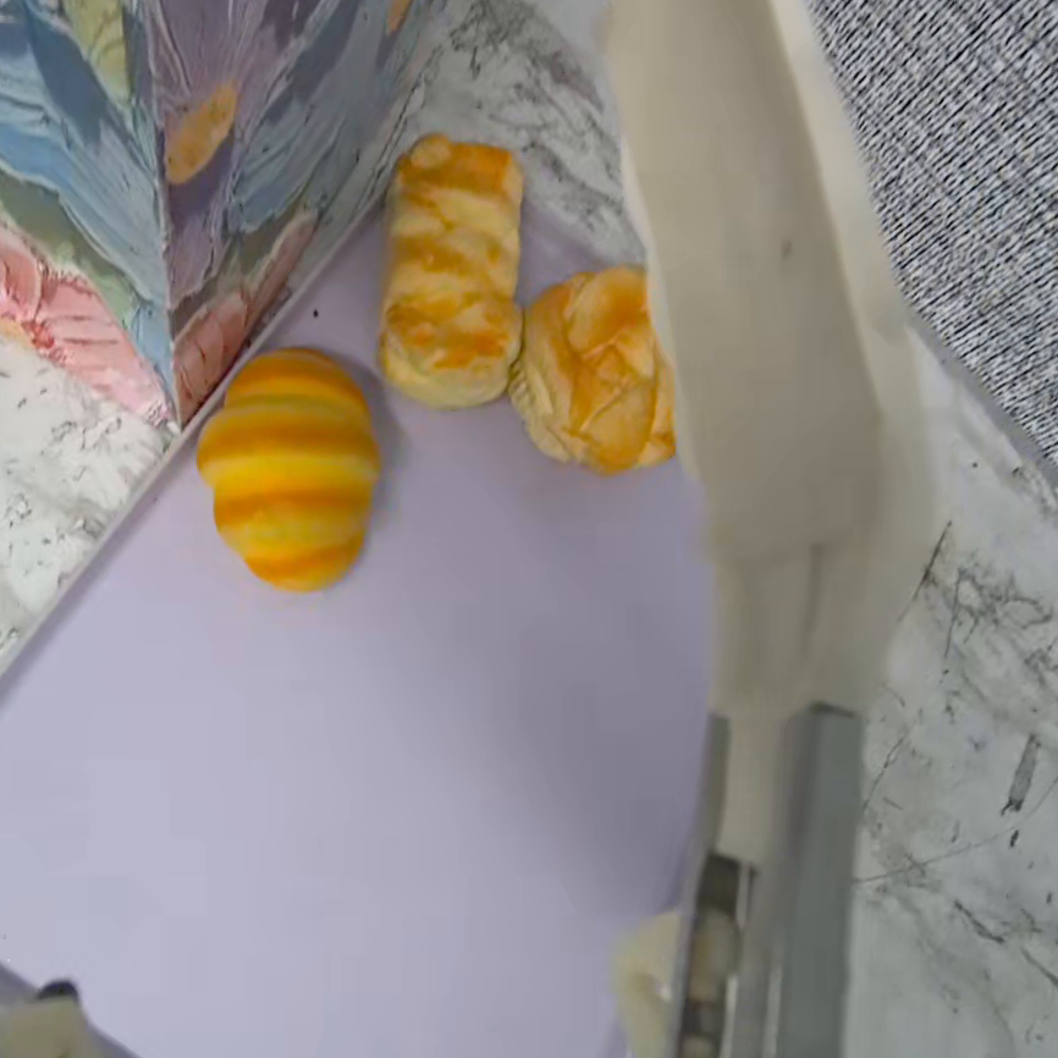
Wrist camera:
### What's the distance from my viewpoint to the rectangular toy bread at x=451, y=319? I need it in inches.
13.1 inches

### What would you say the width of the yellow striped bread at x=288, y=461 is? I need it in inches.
2.5 inches

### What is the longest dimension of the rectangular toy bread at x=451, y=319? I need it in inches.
4.2 inches

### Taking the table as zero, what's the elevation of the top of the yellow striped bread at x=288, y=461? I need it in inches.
1.9 inches

